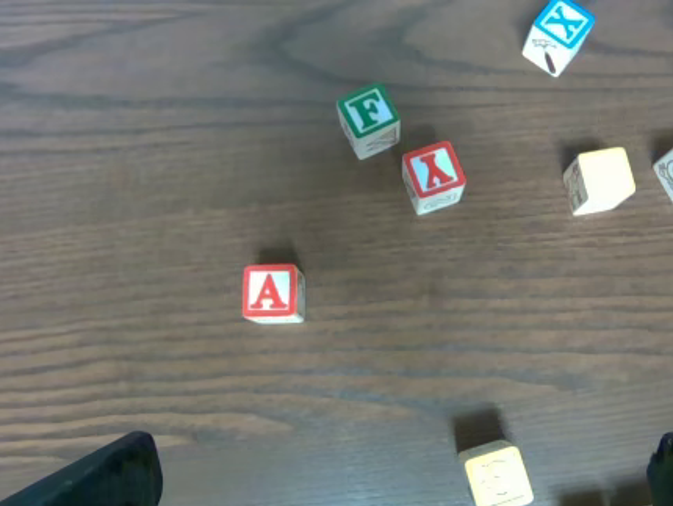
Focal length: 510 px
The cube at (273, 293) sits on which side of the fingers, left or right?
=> Left, I think.
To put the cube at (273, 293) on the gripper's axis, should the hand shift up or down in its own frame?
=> It's down in the gripper's frame.
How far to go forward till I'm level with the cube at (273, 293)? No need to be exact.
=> About 18 centimetres.
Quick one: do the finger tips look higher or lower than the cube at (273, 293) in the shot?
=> In the shot, the finger tips appear lower than the cube at (273, 293).
